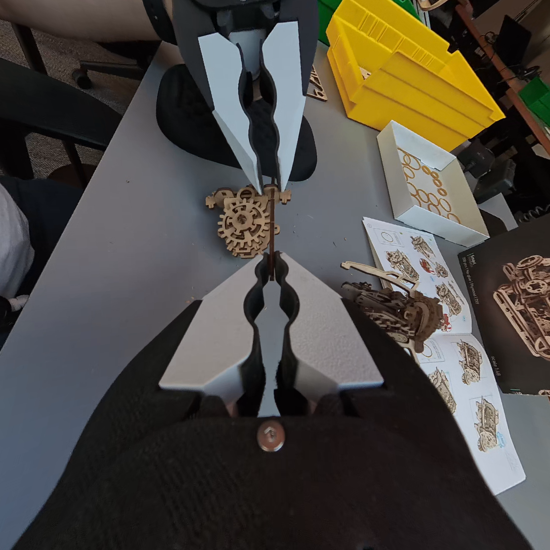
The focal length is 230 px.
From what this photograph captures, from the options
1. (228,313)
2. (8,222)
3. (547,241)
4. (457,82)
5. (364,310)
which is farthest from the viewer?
(457,82)

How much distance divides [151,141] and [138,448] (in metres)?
0.254

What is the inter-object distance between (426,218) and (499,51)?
8.080 feet

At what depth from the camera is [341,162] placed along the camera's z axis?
337 millimetres

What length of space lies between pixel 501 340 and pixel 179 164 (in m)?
0.427

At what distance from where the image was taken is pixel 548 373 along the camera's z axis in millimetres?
246

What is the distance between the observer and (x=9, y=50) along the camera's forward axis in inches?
38.59

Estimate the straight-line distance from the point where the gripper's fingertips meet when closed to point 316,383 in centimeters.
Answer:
9.8

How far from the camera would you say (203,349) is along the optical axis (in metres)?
0.075

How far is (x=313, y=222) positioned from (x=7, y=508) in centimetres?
29.0

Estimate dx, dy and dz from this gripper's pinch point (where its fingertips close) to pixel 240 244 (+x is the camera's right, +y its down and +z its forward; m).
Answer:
(-0.026, -0.011, 0.029)

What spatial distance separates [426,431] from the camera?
54 mm

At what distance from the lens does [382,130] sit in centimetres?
39.9

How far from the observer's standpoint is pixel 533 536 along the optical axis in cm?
22.2

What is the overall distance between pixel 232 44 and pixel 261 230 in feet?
0.392

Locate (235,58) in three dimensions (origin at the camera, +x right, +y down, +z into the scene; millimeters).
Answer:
(-26, -143, 152)

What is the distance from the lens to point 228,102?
0.518 ft

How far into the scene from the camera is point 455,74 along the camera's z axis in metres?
0.490

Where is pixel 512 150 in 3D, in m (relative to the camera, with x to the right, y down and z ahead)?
(2.153, -1.124, 2.088)

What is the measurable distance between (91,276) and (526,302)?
1.460 feet

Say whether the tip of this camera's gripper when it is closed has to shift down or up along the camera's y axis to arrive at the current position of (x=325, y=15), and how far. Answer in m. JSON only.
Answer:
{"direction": "up", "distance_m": 0.502}

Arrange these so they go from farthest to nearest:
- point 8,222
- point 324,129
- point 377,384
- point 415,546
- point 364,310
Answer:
point 324,129 → point 8,222 → point 364,310 → point 377,384 → point 415,546

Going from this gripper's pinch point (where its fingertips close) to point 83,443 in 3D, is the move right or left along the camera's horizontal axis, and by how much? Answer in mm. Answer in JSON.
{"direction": "left", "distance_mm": 42}

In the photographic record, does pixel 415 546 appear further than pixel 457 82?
No

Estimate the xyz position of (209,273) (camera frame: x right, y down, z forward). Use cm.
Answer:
(-5.5, -0.2, 19.4)

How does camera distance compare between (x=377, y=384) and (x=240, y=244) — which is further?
(x=240, y=244)

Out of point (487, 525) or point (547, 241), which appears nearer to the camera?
point (487, 525)
